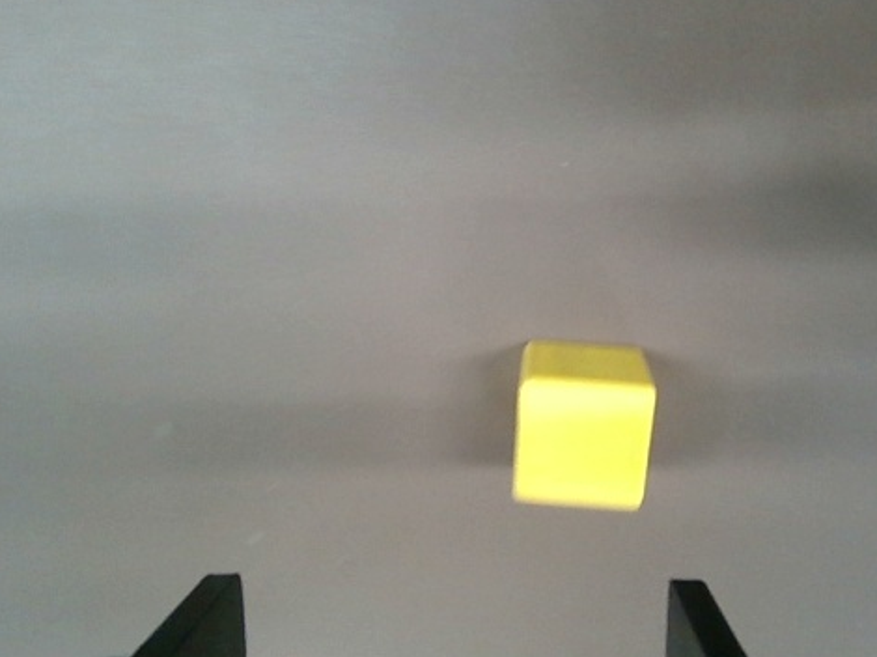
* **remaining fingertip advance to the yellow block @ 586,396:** 0.11 m
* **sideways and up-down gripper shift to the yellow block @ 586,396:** 0.04 m to the right and 0.03 m up
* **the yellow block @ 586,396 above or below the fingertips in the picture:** above
